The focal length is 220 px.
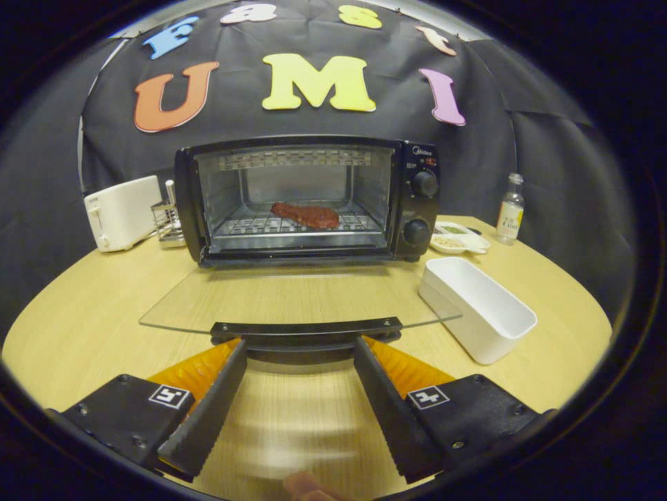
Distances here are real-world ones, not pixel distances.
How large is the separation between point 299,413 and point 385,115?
31.65 inches

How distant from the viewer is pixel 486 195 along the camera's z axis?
760mm

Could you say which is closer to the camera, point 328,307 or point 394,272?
point 328,307

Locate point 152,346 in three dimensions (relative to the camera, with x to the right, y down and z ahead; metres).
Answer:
(-0.175, 0.112, 0.146)

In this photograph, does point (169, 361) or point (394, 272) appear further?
point (394, 272)

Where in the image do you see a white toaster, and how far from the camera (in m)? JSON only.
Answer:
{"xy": [123, 212], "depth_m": 0.315}

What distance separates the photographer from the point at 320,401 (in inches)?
5.19

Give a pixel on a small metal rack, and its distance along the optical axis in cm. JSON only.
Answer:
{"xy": [167, 223], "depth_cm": 41.5}

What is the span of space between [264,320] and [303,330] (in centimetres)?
9.6

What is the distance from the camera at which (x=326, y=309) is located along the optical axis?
24.0cm

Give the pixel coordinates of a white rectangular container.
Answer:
[482, 309]

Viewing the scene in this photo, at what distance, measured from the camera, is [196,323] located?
0.19 meters

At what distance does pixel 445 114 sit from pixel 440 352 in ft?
2.78

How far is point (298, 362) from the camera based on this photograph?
137 mm

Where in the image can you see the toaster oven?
[305, 202]

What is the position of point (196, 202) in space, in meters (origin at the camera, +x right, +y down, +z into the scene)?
(-0.176, -0.074, 0.248)

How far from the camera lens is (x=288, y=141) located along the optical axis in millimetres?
228

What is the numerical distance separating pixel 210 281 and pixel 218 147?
8.08 inches

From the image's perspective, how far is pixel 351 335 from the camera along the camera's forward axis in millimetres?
141

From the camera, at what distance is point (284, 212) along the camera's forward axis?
0.35 metres

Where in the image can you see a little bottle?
[511, 209]

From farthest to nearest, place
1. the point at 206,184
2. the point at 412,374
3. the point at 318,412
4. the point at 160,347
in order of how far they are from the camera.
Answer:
the point at 206,184 → the point at 160,347 → the point at 318,412 → the point at 412,374

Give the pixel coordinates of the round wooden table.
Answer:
[83,327]
